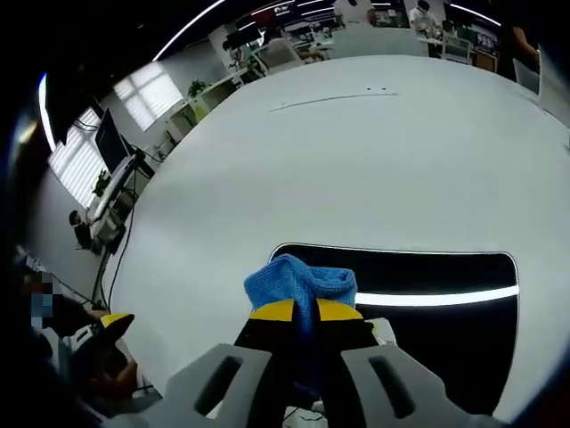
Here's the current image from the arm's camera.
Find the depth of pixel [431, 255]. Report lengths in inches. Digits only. 4.7
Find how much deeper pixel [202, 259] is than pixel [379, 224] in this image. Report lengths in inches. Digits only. 1.9
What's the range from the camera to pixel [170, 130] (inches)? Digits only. 129.8
